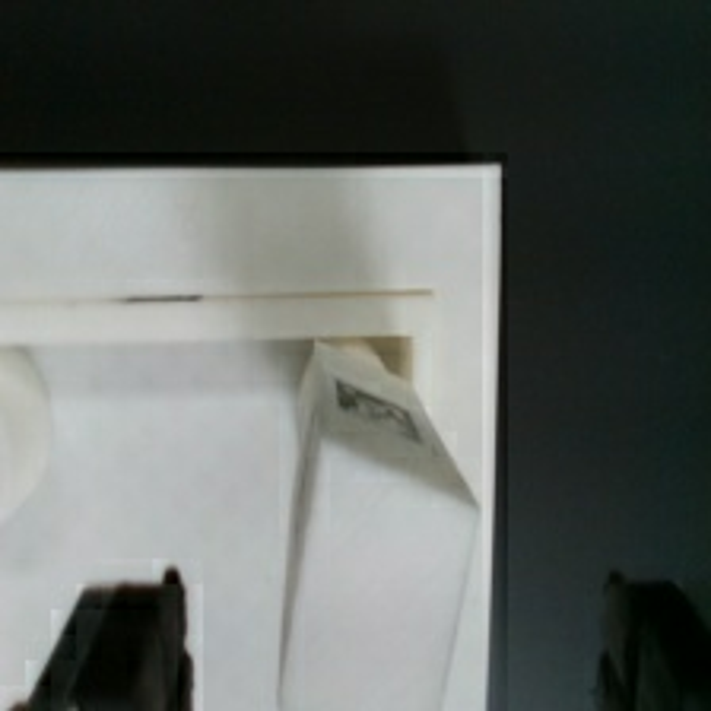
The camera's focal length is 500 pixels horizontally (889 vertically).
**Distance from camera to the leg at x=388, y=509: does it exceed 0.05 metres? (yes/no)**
yes

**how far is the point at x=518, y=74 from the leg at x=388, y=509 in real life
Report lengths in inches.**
They're about 4.8 inches apart.

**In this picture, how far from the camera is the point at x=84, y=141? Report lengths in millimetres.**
Depth: 161 millimetres.

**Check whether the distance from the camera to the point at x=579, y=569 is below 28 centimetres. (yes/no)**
yes

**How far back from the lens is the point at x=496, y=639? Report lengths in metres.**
I'd estimate 0.196 metres.

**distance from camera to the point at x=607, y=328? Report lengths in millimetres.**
I'd estimate 187 millimetres.

